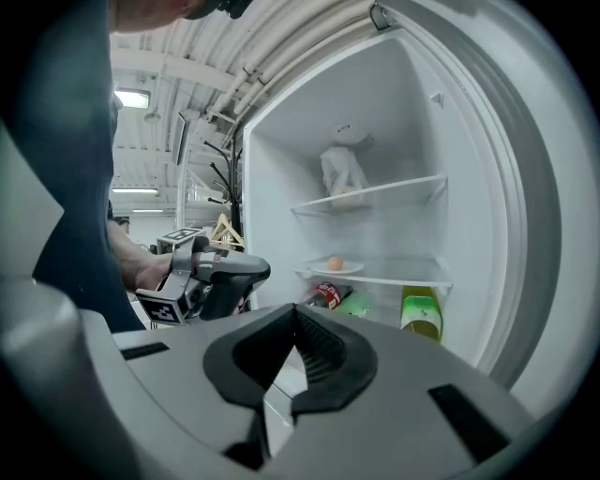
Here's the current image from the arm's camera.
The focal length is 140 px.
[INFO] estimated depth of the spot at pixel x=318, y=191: 57.1 cm
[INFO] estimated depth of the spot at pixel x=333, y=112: 28.5 cm
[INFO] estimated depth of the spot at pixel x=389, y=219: 49.6 cm
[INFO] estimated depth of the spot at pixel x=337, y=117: 29.9 cm
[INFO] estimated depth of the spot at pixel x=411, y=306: 26.5 cm
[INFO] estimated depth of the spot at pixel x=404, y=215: 45.7 cm
